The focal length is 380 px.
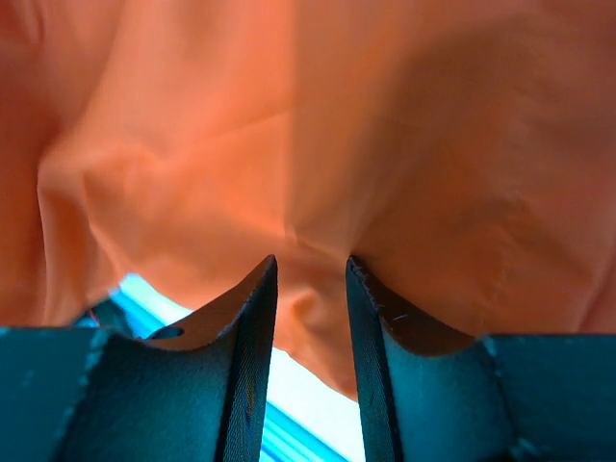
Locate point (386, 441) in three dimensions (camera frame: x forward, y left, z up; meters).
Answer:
(0.074, -0.015, -0.041)

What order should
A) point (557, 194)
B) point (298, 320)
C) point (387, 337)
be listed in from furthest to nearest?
point (298, 320)
point (557, 194)
point (387, 337)

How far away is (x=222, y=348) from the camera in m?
0.08

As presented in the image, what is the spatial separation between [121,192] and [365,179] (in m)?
0.14

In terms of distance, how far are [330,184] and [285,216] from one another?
0.03 metres

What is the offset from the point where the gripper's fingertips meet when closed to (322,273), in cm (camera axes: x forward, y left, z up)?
(1.4, -0.6, -0.1)

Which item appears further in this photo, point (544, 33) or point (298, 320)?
point (298, 320)

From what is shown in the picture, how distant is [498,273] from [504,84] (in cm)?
6.0

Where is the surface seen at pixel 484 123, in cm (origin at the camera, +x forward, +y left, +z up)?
(11.3, -5.2, 3.3)

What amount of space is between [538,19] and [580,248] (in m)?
0.07

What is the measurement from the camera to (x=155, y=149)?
0.18 m

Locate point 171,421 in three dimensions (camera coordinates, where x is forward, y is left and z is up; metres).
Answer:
(0.049, 0.018, -0.025)

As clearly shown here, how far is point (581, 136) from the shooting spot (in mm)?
102

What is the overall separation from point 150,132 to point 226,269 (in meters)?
0.07

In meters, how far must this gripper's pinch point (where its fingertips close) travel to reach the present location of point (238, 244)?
0.04

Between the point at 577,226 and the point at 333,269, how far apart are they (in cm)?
8.7

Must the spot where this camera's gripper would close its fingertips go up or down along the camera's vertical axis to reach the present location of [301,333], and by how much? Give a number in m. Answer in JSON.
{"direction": "down", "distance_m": 0.032}

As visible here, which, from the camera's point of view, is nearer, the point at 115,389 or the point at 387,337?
the point at 115,389

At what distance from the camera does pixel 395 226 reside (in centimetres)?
13.9

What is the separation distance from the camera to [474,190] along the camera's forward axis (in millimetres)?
120

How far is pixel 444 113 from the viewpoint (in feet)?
0.39

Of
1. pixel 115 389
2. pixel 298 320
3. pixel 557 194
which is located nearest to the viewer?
pixel 115 389

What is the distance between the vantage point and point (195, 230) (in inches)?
7.33

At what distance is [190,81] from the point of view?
161 millimetres

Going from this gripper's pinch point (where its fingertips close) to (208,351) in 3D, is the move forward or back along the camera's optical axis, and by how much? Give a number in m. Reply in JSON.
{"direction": "back", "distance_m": 0.081}

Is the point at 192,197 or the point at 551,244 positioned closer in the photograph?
the point at 551,244

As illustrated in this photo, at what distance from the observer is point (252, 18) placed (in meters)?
0.14
